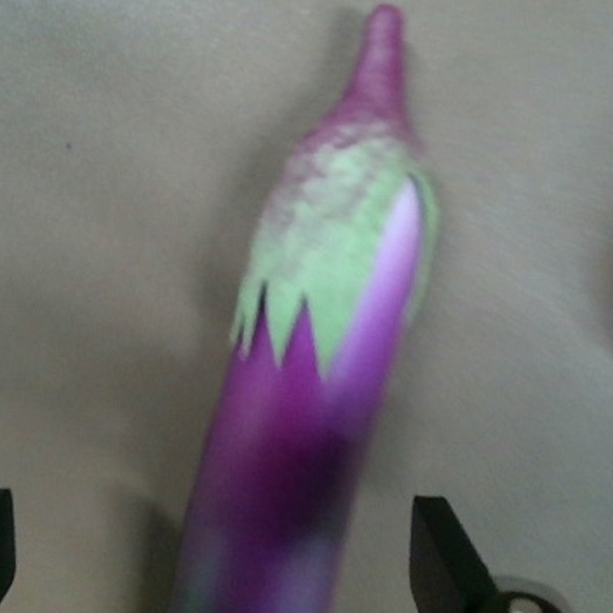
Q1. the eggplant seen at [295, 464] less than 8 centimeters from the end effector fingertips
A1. Yes

